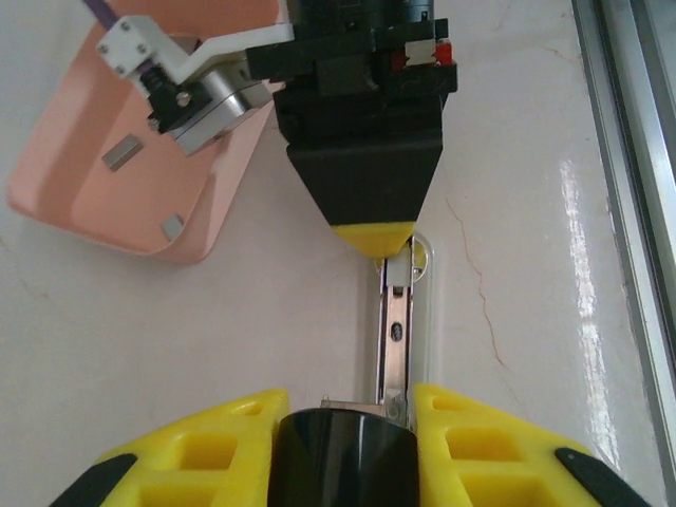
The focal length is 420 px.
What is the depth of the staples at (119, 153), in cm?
28.7
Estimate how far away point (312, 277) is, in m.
0.241
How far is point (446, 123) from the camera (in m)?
0.254
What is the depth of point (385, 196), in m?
0.162
